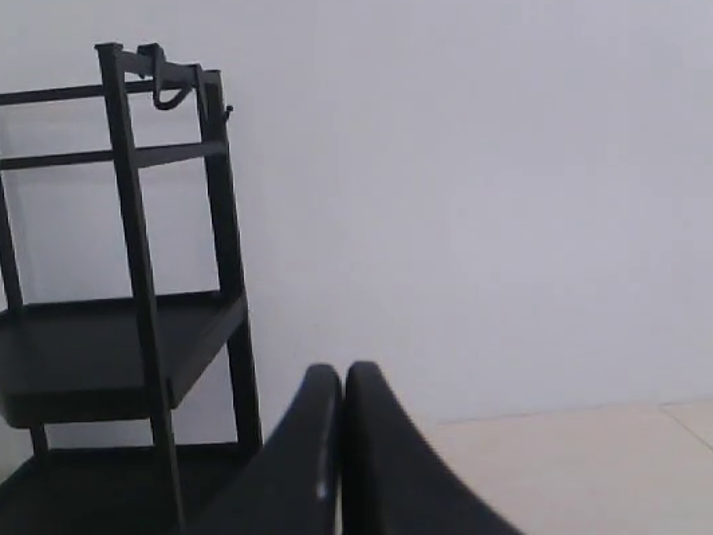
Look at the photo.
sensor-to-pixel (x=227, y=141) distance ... 0.58 m
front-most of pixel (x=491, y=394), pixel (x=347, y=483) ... pixel (x=347, y=483)
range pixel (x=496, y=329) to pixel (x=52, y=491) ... 0.46 m
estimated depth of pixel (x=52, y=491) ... 0.62 m
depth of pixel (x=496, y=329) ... 0.70 m
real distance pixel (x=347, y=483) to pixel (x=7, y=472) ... 0.72 m
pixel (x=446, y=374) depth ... 0.71 m
